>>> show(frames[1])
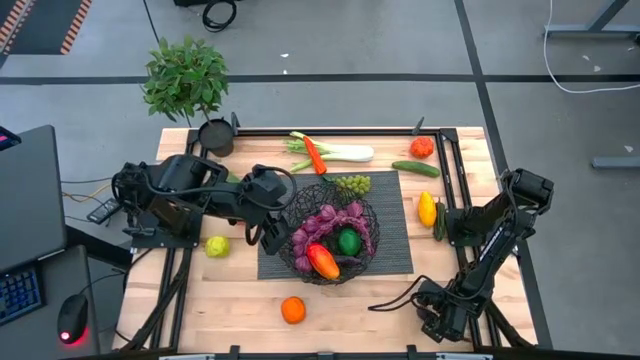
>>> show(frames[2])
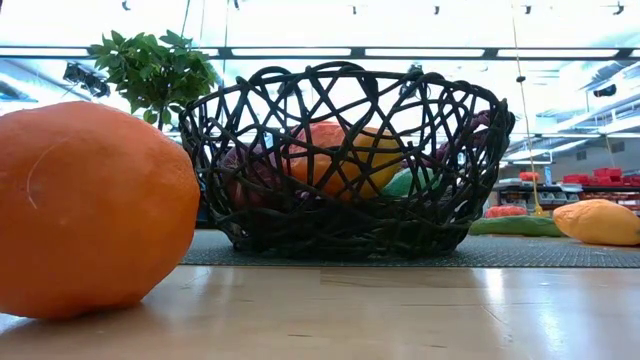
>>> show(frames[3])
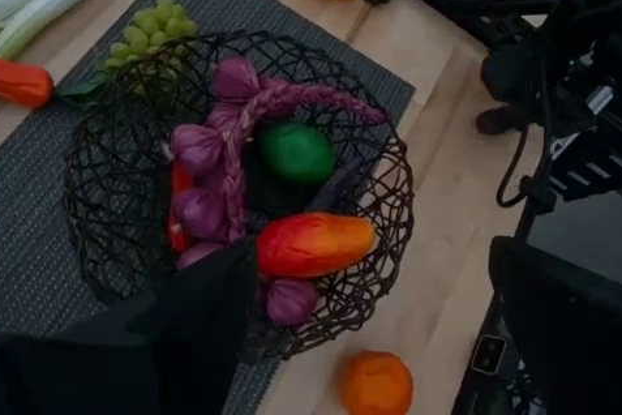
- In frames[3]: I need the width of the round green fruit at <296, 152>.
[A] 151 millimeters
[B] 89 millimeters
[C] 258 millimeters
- [B]
